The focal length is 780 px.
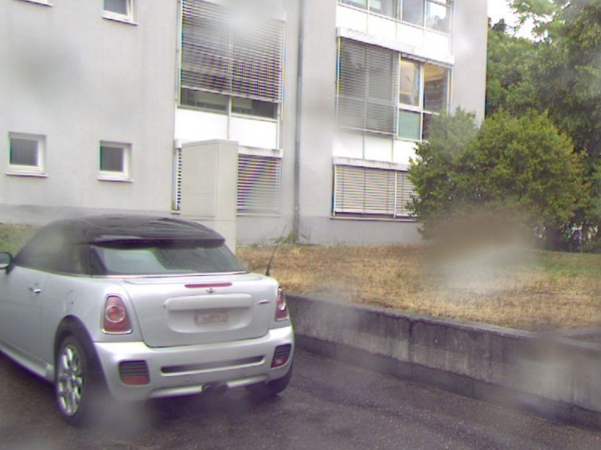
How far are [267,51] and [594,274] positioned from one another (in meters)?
10.8

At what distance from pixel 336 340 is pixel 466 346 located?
1.69 m

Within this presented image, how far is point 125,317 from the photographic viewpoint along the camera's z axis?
18.1ft

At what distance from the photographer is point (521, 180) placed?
16860mm

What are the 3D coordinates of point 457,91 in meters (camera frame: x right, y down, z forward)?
(4.64, -3.82, 22.78)

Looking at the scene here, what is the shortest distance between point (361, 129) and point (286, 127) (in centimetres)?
254

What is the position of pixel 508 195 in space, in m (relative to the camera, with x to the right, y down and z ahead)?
(4.46, -0.62, 16.44)

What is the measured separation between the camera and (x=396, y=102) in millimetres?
21217

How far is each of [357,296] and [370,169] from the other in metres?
13.0

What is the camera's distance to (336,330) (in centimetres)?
727

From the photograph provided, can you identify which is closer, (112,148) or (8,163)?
(8,163)

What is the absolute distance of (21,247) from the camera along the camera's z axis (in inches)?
215

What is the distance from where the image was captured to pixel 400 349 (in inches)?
254

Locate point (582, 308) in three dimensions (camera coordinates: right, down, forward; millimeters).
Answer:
(2655, 753, 7105)

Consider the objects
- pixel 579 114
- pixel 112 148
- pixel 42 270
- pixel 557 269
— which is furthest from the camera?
pixel 579 114

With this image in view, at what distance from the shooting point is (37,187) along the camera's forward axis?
610 inches

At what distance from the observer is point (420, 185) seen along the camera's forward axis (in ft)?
59.1

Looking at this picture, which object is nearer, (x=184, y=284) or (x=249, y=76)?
(x=184, y=284)

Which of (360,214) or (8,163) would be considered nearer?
(8,163)

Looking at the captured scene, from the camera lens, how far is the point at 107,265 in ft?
18.5

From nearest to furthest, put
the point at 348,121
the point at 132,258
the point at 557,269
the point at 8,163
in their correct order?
the point at 132,258 < the point at 557,269 < the point at 8,163 < the point at 348,121

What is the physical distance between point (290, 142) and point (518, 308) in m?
12.6

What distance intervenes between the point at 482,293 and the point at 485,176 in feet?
29.3
